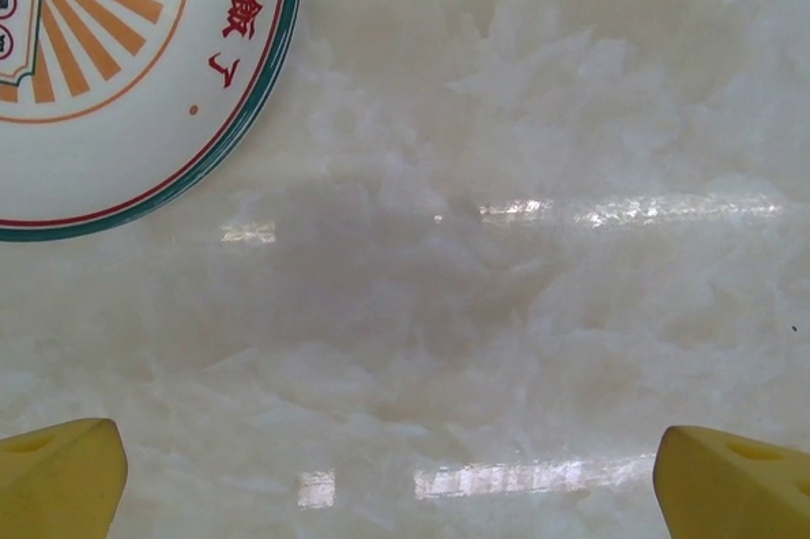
The estimated depth of the round white plate at [82, 89] from the camera is 0.196 m.
For the TCP to aim directly at the round white plate at [82, 89], the required in-plane correction is 0.114 m left and 0.041 m up.
